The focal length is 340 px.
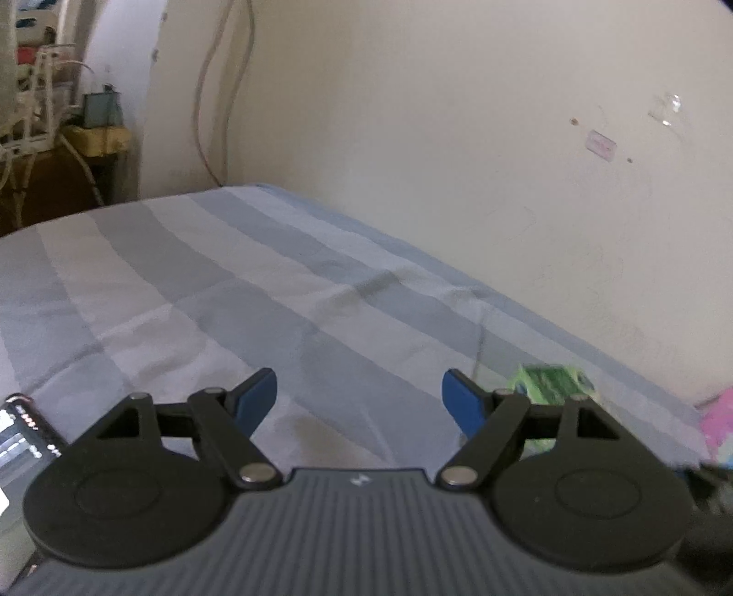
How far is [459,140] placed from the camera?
0.34 metres

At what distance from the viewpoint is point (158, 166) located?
0.45 metres

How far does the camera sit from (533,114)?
0.29 meters

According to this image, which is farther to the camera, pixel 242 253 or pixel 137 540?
pixel 242 253

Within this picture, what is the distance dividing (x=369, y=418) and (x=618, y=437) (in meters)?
0.14

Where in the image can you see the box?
(552, 383)

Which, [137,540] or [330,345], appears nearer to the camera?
[137,540]

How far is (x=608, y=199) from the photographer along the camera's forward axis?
28.5 centimetres

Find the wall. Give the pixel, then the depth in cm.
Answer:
(458, 138), 34.4 cm

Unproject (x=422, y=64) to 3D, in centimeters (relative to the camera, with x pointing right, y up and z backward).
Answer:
(7.4, 27.2, -32.5)

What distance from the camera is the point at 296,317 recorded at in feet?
0.79

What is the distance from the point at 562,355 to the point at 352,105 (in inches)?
15.07

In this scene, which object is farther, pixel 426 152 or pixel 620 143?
pixel 426 152

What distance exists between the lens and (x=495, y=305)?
0.35 meters

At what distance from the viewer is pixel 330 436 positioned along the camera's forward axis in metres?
0.16

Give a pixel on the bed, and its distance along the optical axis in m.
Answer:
[229, 298], 0.236 m

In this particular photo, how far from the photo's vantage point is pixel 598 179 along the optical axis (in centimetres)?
28.3

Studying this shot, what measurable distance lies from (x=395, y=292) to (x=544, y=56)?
0.31m

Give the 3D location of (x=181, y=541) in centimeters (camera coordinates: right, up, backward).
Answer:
(-2.9, -3.9, -3.9)

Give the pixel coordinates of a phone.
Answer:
(19, 436)

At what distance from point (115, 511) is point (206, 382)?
0.13 metres
